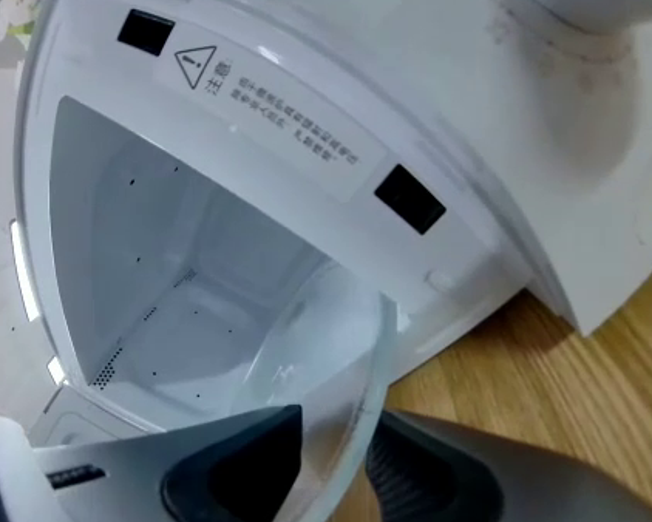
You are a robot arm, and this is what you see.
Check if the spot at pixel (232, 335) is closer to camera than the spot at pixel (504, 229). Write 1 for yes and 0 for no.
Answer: 0
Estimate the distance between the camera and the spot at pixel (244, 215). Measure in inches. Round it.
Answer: 13 inches
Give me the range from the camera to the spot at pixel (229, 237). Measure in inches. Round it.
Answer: 14 inches
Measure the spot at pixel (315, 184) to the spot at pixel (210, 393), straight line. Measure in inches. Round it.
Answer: 12 inches
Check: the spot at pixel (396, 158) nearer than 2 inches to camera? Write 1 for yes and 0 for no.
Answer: 0
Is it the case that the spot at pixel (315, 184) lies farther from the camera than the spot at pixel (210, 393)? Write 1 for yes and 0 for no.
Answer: 0
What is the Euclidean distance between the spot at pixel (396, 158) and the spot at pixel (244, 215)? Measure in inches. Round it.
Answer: 12 inches
